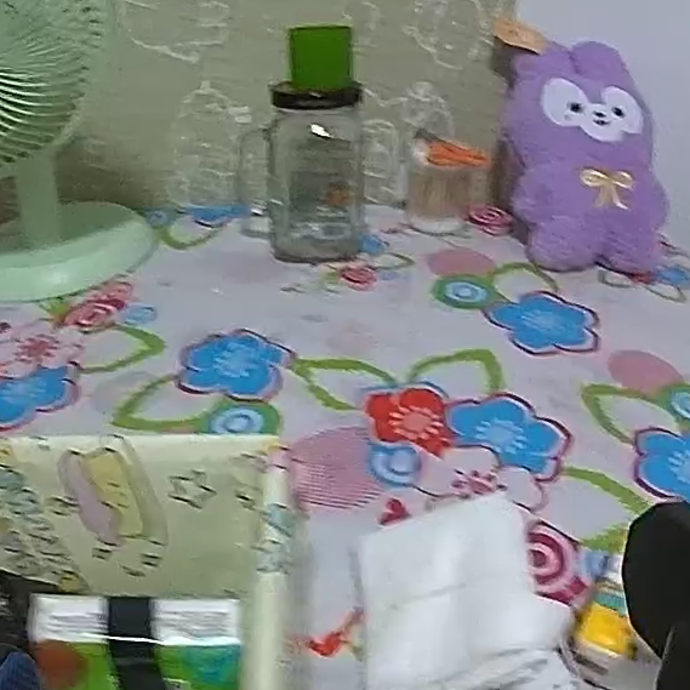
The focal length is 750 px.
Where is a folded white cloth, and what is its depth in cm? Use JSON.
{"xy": [451, 609], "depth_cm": 27.6}
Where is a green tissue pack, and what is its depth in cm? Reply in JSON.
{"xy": [157, 668], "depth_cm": 23.5}
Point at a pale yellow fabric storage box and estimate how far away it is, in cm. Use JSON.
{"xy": [47, 495], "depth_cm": 25.9}
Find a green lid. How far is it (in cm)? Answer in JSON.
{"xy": [319, 60], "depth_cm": 50.4}
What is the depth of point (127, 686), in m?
0.239
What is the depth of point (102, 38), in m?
0.428
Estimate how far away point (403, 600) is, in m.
0.289
